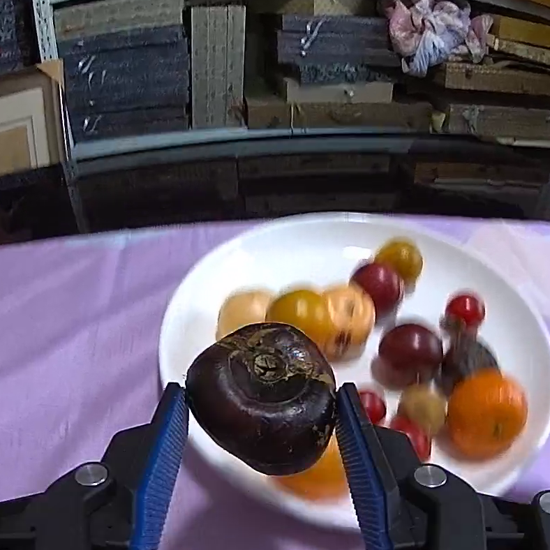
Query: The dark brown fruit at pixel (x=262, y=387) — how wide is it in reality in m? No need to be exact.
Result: 0.04 m
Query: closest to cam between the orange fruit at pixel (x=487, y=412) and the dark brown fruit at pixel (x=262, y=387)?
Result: the dark brown fruit
